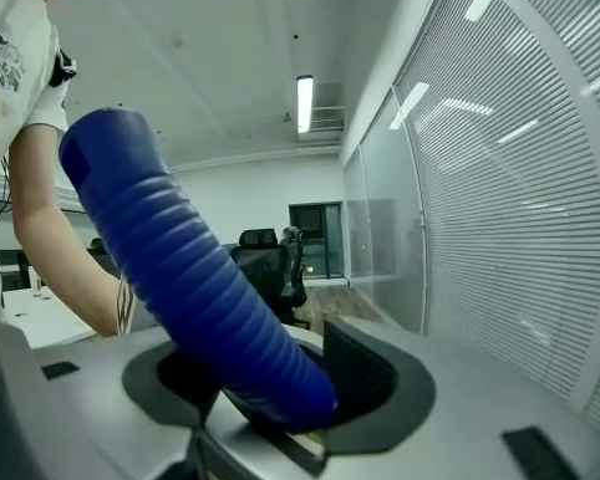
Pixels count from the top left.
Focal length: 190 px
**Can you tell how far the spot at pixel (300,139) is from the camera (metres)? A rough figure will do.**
3.70 metres.

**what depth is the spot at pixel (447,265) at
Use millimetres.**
1178 millimetres.

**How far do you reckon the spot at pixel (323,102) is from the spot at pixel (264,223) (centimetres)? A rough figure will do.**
281 centimetres.

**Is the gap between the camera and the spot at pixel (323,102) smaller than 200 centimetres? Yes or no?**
No.

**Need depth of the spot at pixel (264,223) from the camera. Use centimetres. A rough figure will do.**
411 centimetres.

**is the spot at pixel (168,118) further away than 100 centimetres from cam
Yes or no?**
Yes.

